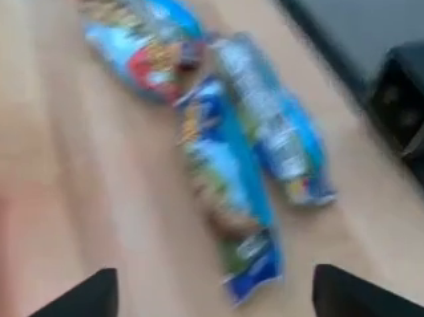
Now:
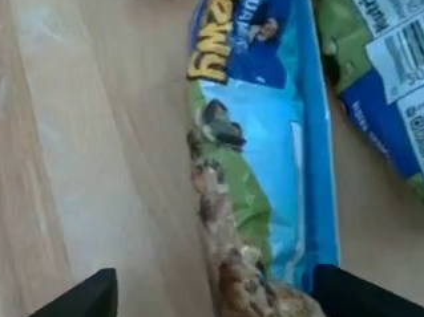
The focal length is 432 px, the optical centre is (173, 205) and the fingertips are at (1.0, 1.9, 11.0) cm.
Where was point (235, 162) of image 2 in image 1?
[209, 170]
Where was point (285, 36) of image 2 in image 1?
[223, 124]
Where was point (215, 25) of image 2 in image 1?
[190, 121]
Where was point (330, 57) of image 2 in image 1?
[245, 134]
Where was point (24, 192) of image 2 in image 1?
[96, 203]
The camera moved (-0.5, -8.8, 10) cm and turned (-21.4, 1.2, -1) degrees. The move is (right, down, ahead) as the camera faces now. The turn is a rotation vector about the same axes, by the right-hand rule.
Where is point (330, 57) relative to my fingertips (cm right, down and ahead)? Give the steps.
In image 1: (245, 134)
Lens distortion: small
With the camera's turn undone = (245, 134) rotated by (21.4, -1.2, 1) degrees = (248, -50)
Shift in y = -50 − 57 = -107 px
Pixels from centre = -50 − 205 = -255 px
Depth = (focal length × move down − pixels from centre × move ahead) ÷ shift = (432 × (-8.8) − (-255) × 10) ÷ (-107) = (-3801.6 − (-2550)) ÷ (-107) = -1251.6 ÷ (-107) = 11.7 cm
Right of the camera = (x − centre x) × depth ÷ focal length = (330 − 173) × 11.7 ÷ 432 = 4.3 cm
Down from the camera = (y − centre y) × depth ÷ focal length = (57 − 205) × 11.7 ÷ 432 = -4.0 cm
From the fingertips = (right, down, depth) − fingertips = (4.3, -4.0, 11.7) − (1.0, 1.9, 11.0) = (3.3, -5.9, 0.7) cm
Between the fingers? no
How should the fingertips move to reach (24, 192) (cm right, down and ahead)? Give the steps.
In image 1: (96, 203)
Lens distortion: small
With the camera's turn undone = (96, 203) rotated by (21.4, -1.2, 1) degrees = (82, 31)
Shift in y = 31 − 192 = -161 px
Pixels from centre = 31 − 205 = -174 px
Depth = (focal length × move down − pixels from centre × move ahead) ÷ shift = (432 × (-8.8) − (-174) × 10) ÷ (-161) = (-3801.6 − (-1740)) ÷ (-161) = -2061.6 ÷ (-161) = 12.8 cm
Right of the camera = (x − centre x) × depth ÷ focal length = (24 − 173) × 12.8 ÷ 432 = -4.4 cm
Down from the camera = (y − centre y) × depth ÷ focal length = (192 − 205) × 12.8 ÷ 432 = -0.4 cm
From the fingertips = (right, down, depth) − fingertips = (-4.4, -0.4, 12.8) − (1.0, 1.9, 11.0) = (-5.4, -2.3, 1.8) cm
Between the fingers? no
